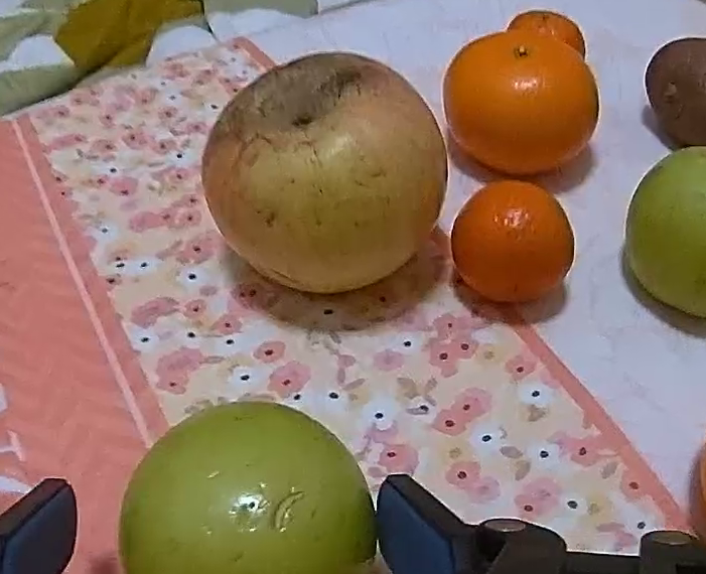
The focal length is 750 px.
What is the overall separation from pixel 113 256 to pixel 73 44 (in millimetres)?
524

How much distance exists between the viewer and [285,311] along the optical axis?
0.230 meters

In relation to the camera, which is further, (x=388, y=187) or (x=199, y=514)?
(x=388, y=187)

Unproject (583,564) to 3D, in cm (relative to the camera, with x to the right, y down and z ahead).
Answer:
(3.4, 3.9, 10.0)

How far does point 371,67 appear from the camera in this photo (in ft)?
0.707

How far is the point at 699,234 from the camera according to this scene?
0.681 feet

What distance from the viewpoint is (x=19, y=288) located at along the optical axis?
0.757 feet

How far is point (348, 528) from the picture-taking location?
0.138 metres

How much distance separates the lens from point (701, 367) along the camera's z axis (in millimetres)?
217

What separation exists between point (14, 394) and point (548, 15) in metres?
0.258

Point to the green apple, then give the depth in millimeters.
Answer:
(701,234), 207 millimeters

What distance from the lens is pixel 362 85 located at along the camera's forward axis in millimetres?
208

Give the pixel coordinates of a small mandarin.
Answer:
(548, 28)

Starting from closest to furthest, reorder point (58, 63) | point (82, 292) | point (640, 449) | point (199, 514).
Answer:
point (199, 514) < point (640, 449) < point (82, 292) < point (58, 63)

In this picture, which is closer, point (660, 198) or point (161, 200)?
point (660, 198)

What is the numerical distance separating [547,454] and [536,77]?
5.07 inches

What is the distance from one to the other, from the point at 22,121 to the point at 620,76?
0.269 m

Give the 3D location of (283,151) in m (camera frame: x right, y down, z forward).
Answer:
(-0.018, -0.036, 0.196)

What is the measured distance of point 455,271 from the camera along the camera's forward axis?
24.2cm
